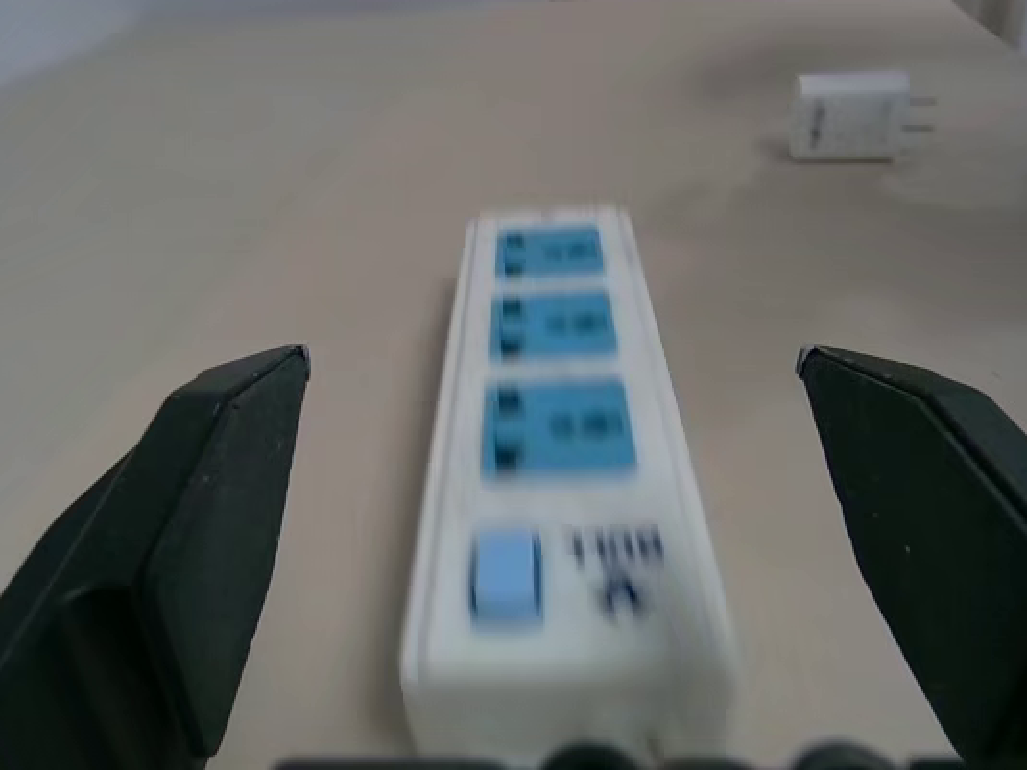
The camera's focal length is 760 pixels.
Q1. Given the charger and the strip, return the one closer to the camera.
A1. strip

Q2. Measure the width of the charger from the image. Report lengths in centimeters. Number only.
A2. 4.6

